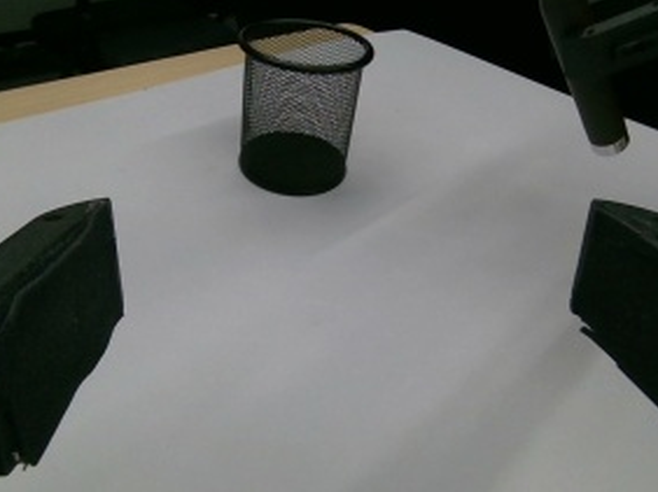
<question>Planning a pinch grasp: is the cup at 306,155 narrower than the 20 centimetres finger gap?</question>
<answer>yes</answer>
